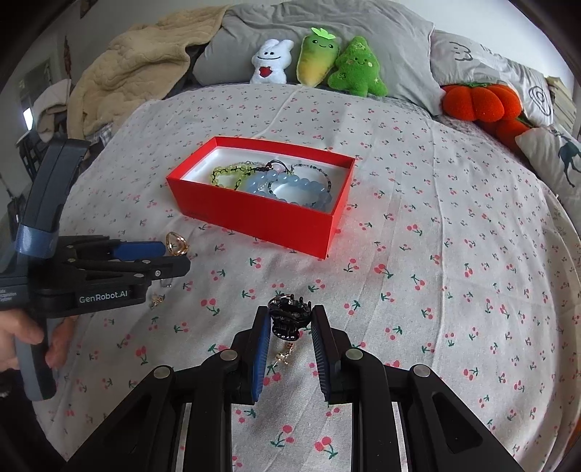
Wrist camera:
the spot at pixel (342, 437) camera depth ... 109 mm
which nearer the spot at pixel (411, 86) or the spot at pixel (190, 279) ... The spot at pixel (190, 279)
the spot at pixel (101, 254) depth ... 151 mm
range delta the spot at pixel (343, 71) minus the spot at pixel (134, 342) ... 292 mm
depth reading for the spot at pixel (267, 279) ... 189 mm
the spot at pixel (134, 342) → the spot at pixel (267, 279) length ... 132 mm
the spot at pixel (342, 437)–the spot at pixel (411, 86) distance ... 810 mm
